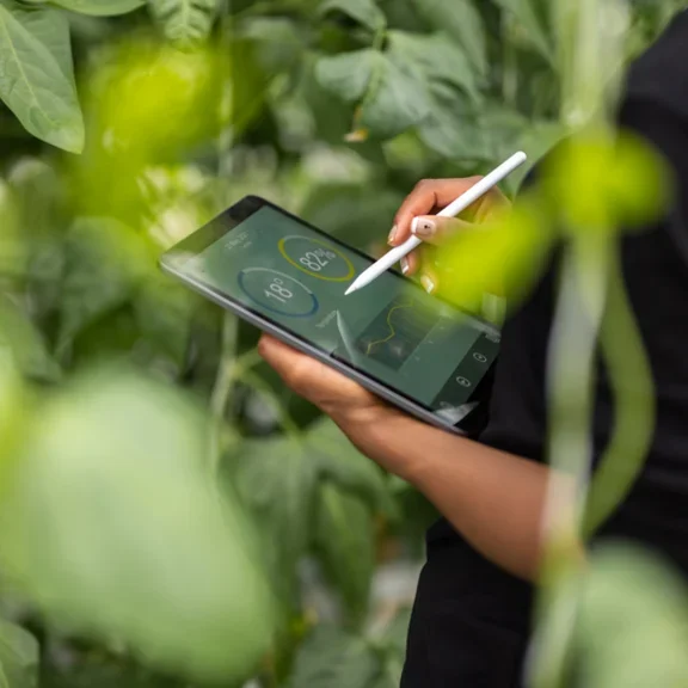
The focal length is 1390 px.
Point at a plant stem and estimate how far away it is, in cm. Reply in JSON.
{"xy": [570, 448], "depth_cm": 62.8}
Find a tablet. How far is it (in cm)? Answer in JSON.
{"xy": [337, 323], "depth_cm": 101.8}
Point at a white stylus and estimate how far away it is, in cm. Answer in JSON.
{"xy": [446, 213], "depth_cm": 98.1}
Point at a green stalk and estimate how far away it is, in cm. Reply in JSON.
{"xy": [626, 405], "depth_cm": 73.0}
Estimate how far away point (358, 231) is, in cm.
124.1
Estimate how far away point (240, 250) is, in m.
1.015
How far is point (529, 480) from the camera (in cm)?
87.0
